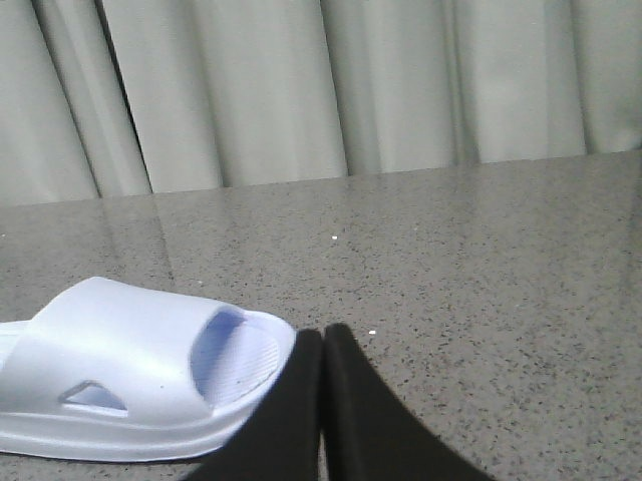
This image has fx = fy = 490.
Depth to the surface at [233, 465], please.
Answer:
6 centimeters
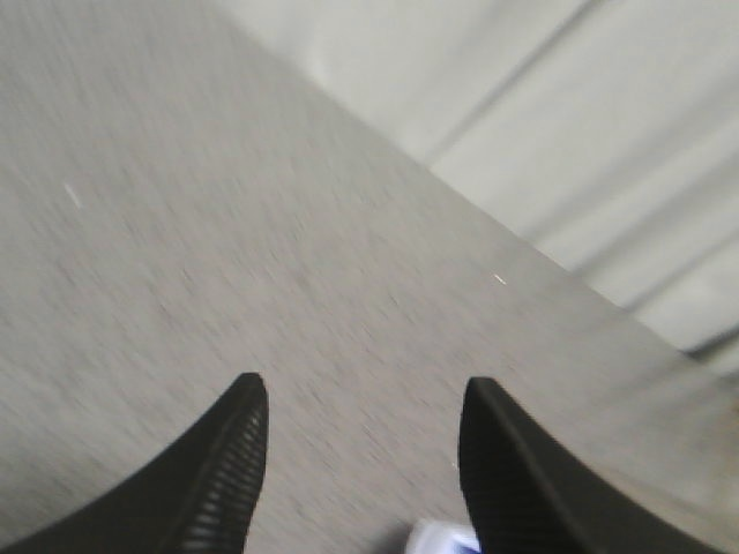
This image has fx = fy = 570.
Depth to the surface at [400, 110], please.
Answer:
51 centimeters
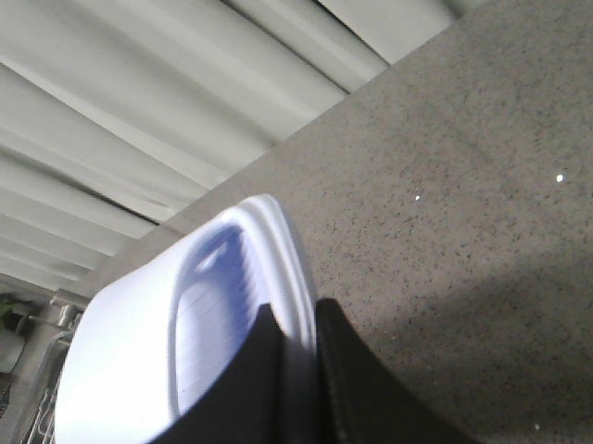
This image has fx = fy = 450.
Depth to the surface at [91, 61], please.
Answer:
63 centimeters
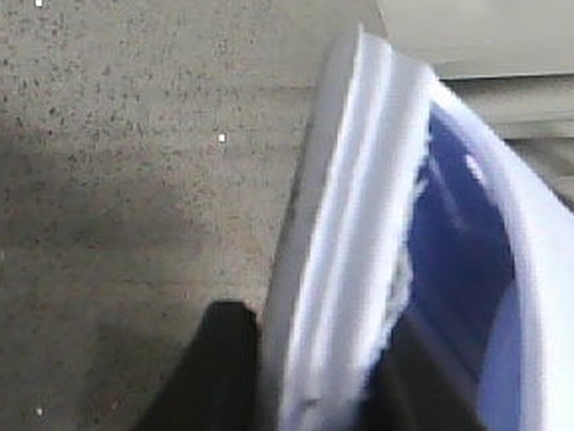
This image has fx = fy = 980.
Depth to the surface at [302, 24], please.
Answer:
61 centimeters
